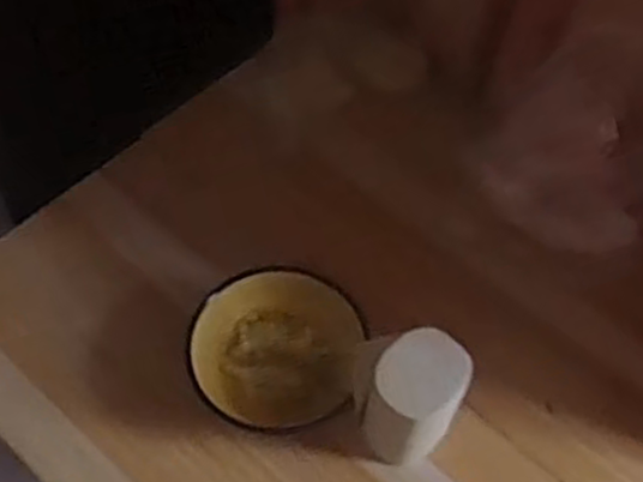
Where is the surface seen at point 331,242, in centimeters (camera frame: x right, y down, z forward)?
(1.1, 0.2, 96.2)

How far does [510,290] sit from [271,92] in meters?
0.36

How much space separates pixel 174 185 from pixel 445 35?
392 millimetres

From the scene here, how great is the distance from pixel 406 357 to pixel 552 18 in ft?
1.45

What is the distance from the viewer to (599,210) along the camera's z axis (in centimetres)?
95.2

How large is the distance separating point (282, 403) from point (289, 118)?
348 millimetres

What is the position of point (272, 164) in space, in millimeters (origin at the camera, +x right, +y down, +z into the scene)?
(-56, -88, 1012)

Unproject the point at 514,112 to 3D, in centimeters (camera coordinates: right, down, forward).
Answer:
(21.0, -14.1, 95.7)

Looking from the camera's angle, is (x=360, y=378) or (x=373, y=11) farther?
(x=373, y=11)

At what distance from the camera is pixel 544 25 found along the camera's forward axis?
3.246 feet

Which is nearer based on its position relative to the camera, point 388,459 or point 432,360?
point 432,360

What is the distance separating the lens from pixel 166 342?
933 mm

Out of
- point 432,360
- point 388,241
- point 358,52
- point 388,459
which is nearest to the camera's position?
point 432,360

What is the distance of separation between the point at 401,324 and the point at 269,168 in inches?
9.35

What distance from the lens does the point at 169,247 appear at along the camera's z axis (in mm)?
991

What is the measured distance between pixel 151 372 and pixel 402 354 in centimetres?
28.4

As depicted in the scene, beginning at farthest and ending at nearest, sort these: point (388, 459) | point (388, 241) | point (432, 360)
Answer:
point (388, 241) → point (388, 459) → point (432, 360)

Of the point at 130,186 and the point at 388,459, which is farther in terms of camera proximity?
the point at 130,186

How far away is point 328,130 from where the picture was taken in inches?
40.55

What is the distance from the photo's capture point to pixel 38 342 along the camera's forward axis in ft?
3.04

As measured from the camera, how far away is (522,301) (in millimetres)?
972

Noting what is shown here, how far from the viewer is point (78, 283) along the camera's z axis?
3.183 feet

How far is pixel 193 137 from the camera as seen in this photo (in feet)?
3.41
